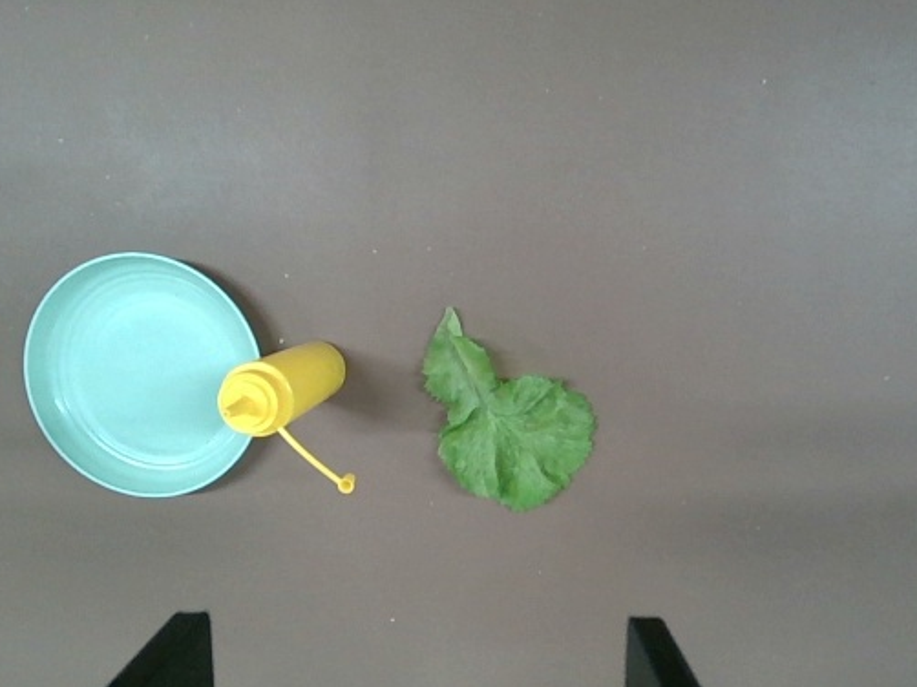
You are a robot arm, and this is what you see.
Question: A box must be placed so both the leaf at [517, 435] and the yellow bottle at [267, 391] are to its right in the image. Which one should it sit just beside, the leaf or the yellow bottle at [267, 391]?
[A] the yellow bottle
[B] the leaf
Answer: [A] the yellow bottle

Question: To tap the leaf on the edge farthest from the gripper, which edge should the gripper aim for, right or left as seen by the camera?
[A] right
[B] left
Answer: [A] right

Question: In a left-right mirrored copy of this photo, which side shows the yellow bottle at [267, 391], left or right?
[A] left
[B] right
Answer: [B] right

